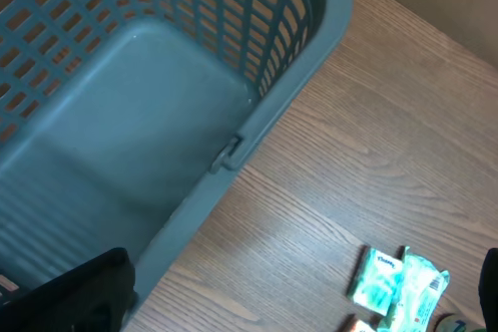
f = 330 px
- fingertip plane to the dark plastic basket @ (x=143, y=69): 38 cm
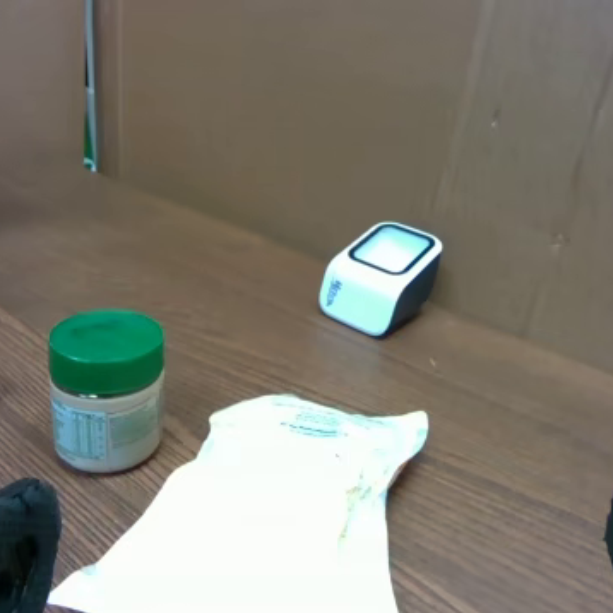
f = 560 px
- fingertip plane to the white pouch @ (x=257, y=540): 14 cm
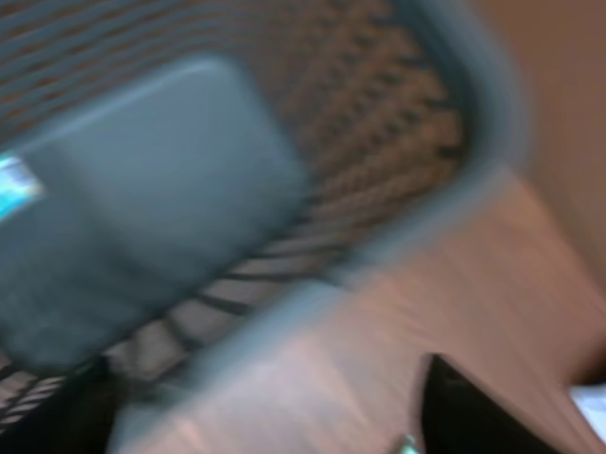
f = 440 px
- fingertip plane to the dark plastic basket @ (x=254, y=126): 43 cm
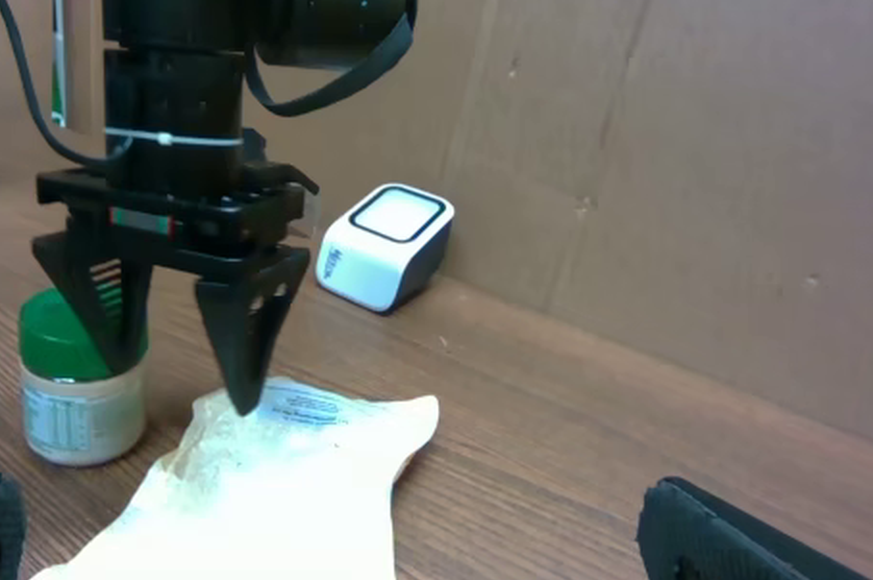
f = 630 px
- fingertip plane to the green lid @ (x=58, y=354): 19 cm
